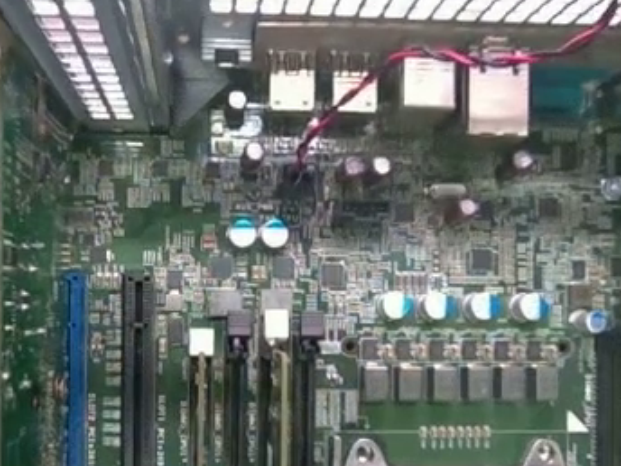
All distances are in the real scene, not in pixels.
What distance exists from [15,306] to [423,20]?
0.403 feet

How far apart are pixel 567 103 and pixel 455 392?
9.5cm

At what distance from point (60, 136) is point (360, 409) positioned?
4.56 inches

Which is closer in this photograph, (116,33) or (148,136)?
(116,33)

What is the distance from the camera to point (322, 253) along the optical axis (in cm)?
21.8

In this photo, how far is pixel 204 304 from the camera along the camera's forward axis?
211 mm

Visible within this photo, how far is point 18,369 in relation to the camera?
145 mm

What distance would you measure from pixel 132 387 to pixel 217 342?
0.028m

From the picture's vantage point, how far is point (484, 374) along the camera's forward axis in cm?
21.5

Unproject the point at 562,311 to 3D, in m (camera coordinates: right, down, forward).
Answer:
(0.077, 0.025, 0.227)

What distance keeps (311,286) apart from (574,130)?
9.6cm

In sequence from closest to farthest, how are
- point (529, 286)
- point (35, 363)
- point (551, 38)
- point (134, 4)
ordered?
point (134, 4)
point (35, 363)
point (551, 38)
point (529, 286)

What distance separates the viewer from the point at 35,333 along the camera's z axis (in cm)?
15.7

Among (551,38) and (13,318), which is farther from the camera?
(551,38)

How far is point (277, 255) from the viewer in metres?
0.216

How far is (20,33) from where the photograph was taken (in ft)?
0.448

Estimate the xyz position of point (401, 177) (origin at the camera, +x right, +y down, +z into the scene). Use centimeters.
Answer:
(2.7, -1.6, 22.4)

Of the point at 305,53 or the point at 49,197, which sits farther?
the point at 305,53

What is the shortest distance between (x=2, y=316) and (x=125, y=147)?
8.9 cm

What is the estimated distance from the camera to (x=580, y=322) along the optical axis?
0.735 ft

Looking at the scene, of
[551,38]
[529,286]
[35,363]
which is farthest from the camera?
[529,286]

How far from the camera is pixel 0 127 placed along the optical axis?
0.455 ft

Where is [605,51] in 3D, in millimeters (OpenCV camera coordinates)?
(80, -49, 209)
